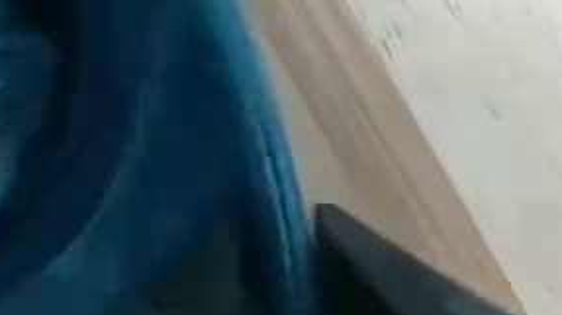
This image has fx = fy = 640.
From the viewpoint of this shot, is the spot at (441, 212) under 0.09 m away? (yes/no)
no
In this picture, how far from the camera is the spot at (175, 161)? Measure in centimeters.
11.6 cm
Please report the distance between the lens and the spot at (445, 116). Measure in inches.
5.4 in
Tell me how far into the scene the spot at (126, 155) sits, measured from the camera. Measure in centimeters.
12.3 cm
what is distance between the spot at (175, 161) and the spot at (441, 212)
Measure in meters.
0.057 m
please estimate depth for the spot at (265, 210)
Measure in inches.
3.8 in
